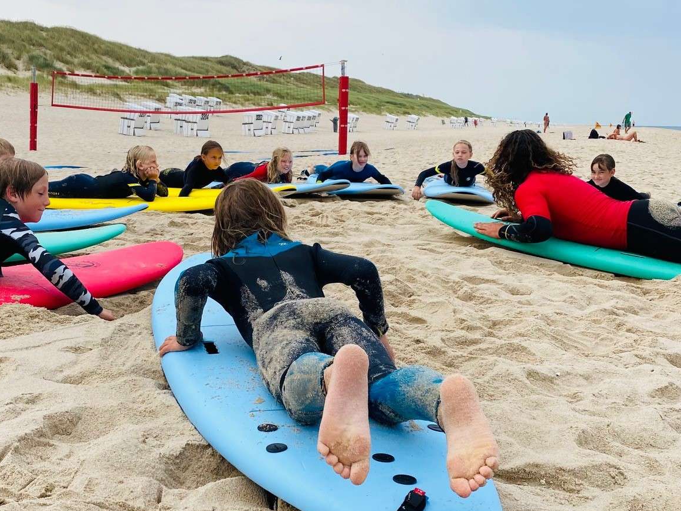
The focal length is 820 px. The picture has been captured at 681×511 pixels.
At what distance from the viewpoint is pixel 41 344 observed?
3.46m

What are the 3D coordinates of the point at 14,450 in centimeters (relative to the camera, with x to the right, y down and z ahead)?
(-101, 61, 244)

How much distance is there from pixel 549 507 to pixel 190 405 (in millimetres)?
1180

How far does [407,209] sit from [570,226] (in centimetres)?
266

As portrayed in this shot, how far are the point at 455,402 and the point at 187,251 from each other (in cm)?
390

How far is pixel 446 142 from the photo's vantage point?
63.5ft

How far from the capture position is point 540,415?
3.01 metres

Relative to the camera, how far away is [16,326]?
3.65m

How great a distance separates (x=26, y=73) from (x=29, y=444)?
27.7m

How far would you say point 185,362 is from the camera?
10.00 feet

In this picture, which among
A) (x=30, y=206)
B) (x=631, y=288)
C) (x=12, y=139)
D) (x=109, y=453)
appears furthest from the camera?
(x=12, y=139)

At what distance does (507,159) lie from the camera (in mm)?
5689

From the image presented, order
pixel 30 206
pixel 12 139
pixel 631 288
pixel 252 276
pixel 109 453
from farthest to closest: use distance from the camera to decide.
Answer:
pixel 12 139, pixel 631 288, pixel 30 206, pixel 252 276, pixel 109 453

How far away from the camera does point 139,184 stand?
24.9 feet

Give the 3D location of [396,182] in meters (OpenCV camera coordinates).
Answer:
(0.73, -0.97, 11.10)

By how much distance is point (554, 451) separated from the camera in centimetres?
273

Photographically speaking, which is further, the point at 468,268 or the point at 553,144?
the point at 553,144

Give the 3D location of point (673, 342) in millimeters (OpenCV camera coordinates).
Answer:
(1550, 409, 3993)

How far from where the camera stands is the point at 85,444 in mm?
2573

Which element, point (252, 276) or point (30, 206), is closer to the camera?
point (252, 276)

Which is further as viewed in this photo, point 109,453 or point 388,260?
point 388,260

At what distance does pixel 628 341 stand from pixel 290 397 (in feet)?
6.94

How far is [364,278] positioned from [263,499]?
1.00 meters
